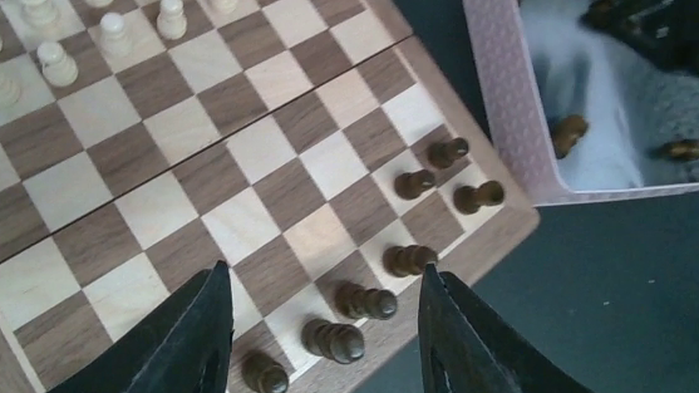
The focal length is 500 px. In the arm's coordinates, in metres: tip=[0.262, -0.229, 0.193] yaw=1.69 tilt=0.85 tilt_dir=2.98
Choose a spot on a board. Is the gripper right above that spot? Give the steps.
Board: pixel (249, 142)
Where the gripper would land: (230, 305)
Offset right in the image ≈ 0.004 m
Offset up in the image ≈ 0.083 m
Image right, in the arm's axes = (cos(yaw), sin(yaw)) = (cos(1.69), sin(1.69)) = (-0.119, 0.993)
Image up, in the arm's axes = (-sin(yaw), cos(yaw)) = (-0.993, -0.119)
Move = offset right * image right + offset up * image up = 0.004 * (-0.119, 0.993) + 0.083 * (-0.993, -0.119) = (-0.083, -0.006) m
Goal = tip + move = (0.262, -0.229) + (-0.083, -0.006) = (0.179, -0.235) m
Distance to move = sqrt((-0.083)^2 + (-0.006)^2) = 0.083 m
Lined up (within 0.02 m)? 0.083 >= 0.02, so no
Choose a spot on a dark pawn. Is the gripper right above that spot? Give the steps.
Dark pawn: pixel (326, 339)
Where the gripper would land: (230, 305)
Offset right in the image ≈ 0.039 m
Offset up in the image ≈ -0.014 m
Image right, in the arm's axes = (cos(yaw), sin(yaw)) = (cos(1.69), sin(1.69)) = (-0.119, 0.993)
Image up, in the arm's axes = (-sin(yaw), cos(yaw)) = (-0.993, -0.119)
Move = offset right * image right + offset up * image up = 0.039 * (-0.119, 0.993) + (-0.014) * (-0.993, -0.119) = (0.009, 0.040) m
Goal = tip + move = (0.262, -0.229) + (0.009, 0.040) = (0.271, -0.189) m
Distance to move = sqrt(0.009^2 + 0.040^2) = 0.041 m
Lined up (within 0.02 m)? 0.041 >= 0.02, so no
